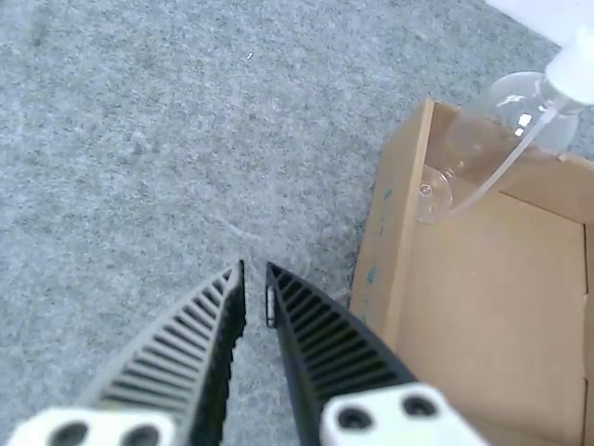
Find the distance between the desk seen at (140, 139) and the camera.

9.4 inches

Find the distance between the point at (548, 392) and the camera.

9.4 inches

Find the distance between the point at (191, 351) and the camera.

3.7 inches

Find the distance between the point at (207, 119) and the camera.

10.0 inches

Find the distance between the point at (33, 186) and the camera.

8.5 inches

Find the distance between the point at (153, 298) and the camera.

8.3 inches

